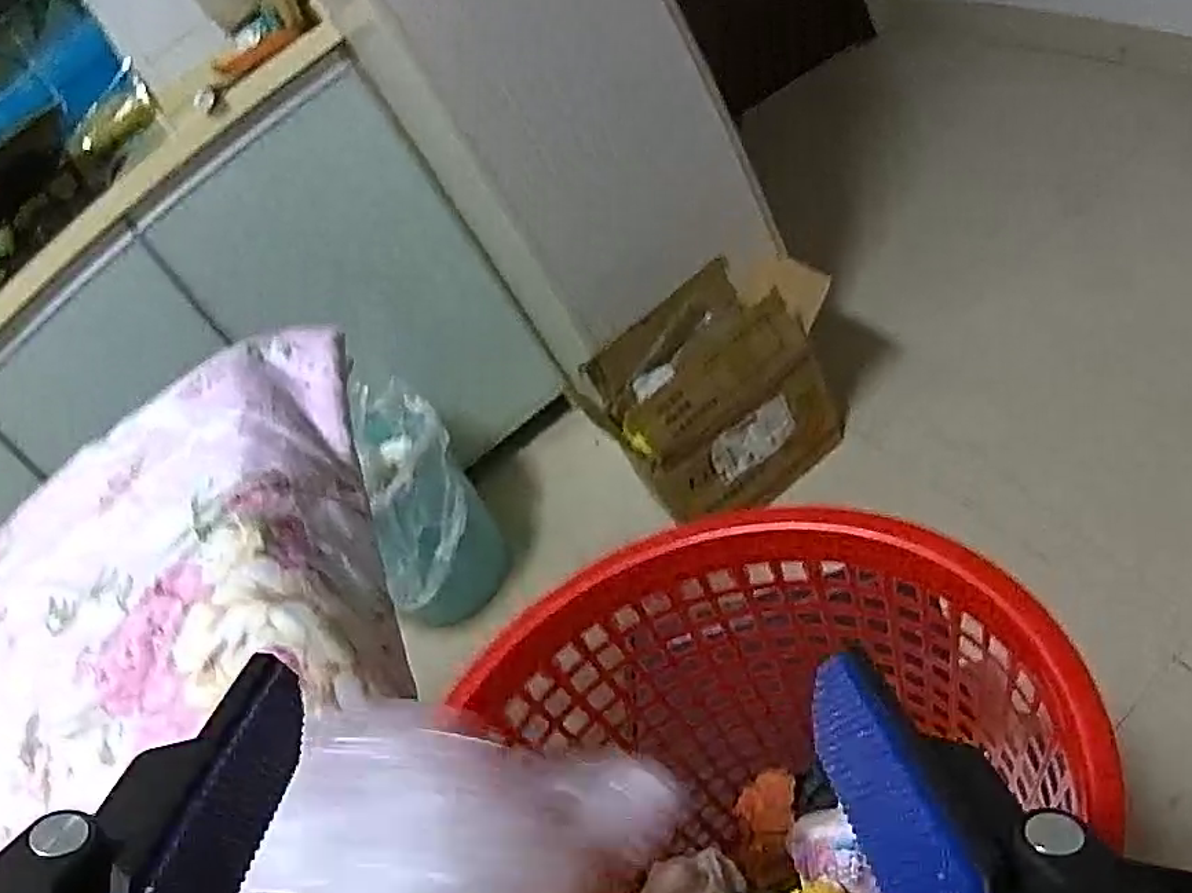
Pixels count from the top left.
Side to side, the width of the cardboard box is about 11.9 inches.
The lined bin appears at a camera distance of 44.7 inches.
